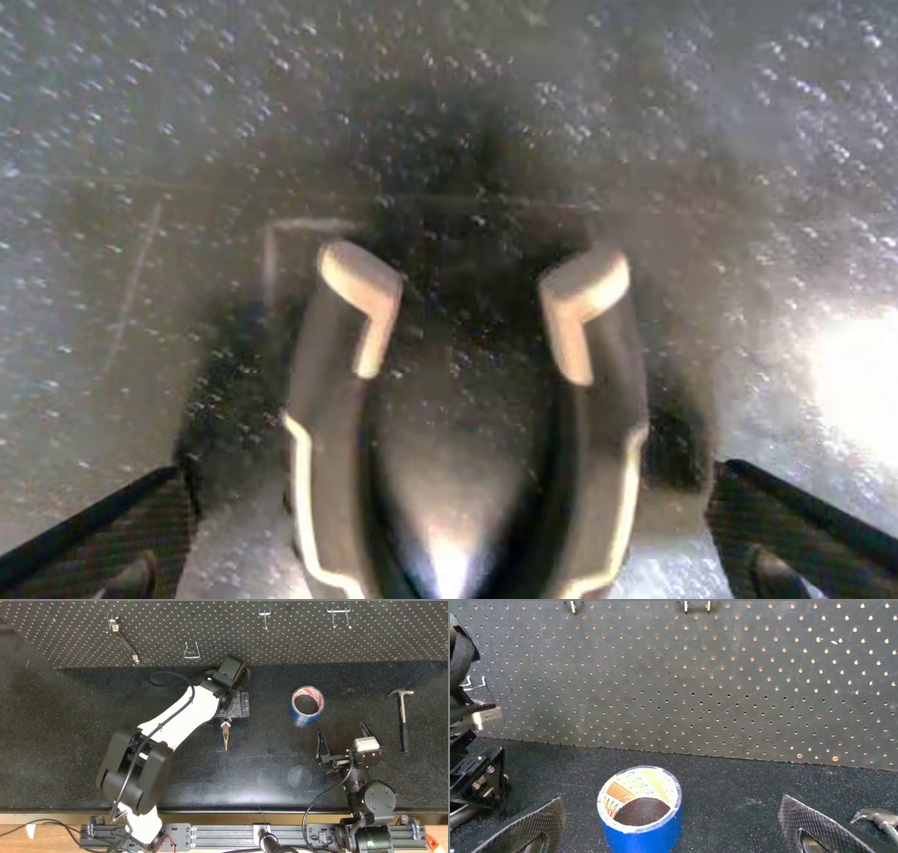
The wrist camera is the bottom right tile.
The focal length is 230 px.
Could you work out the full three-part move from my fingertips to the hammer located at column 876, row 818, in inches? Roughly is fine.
right by 9 inches, down by 5 inches, forward by 4 inches
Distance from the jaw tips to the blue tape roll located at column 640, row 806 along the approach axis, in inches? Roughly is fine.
~5 inches
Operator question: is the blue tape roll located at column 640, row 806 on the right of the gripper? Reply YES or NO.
NO
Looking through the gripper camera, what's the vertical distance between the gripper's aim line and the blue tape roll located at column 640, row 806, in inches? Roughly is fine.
down by 6 inches
